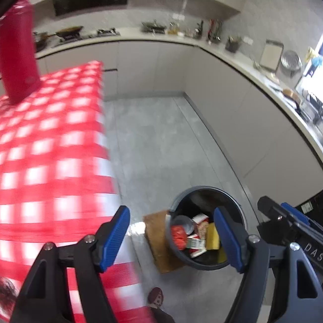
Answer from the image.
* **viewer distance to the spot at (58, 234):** 13.3 cm
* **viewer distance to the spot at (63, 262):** 5.9 cm
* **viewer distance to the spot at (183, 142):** 145.7 cm
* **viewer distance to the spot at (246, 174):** 116.1 cm
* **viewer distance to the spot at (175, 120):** 163.9 cm
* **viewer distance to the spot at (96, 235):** 7.8 cm
